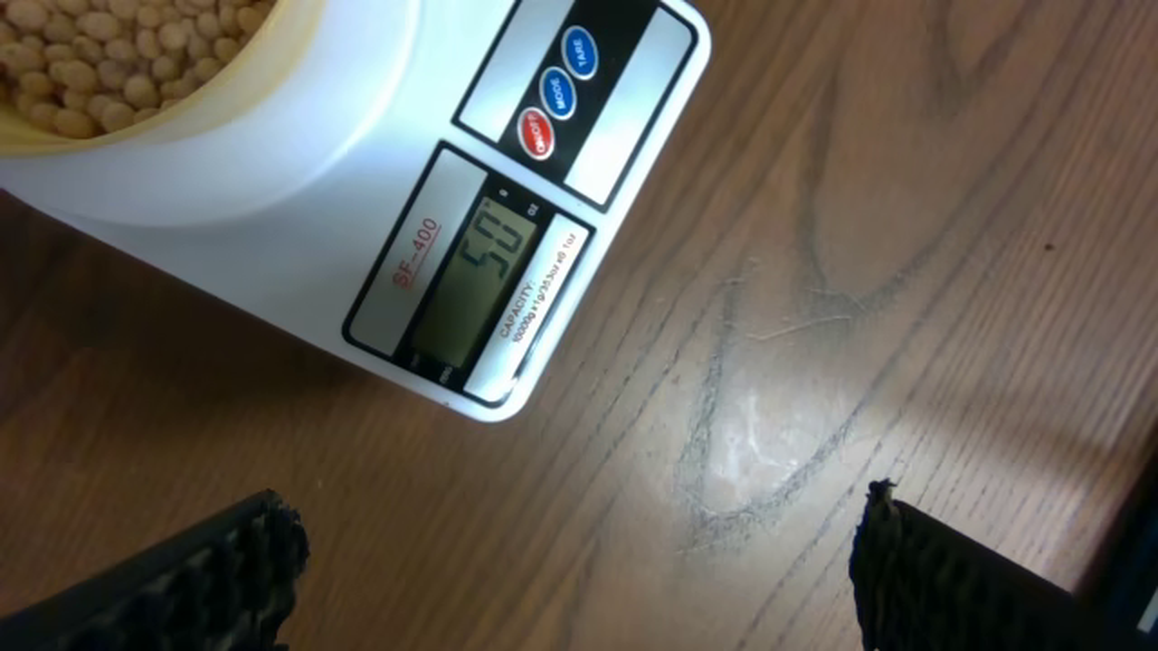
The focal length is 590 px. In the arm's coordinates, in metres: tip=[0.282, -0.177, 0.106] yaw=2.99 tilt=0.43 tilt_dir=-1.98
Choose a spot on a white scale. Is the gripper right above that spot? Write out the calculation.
White scale: at (420, 264)
Spot straight below the gripper: (542, 407)
Error right in the image: about -0.039 m
Error up in the image: about 0.049 m
Image right, in the arm's axes = (cos(yaw), sin(yaw)) = (cos(2.99), sin(2.99)) = (-0.989, 0.151)
Image up, in the arm's axes = (-sin(yaw), cos(yaw)) = (-0.151, -0.989)
Move = error right * image right + error up * image up = -0.039 * (-0.989, 0.151) + 0.049 * (-0.151, -0.989) = (0.031, -0.054) m
Goal = tip + move = (0.282, -0.177) + (0.031, -0.054) = (0.313, -0.231) m
Length of the move = sqrt(0.031^2 + (-0.054)^2) = 0.062 m
Lined up (within 0.02 m)? 0.062 >= 0.02, so no
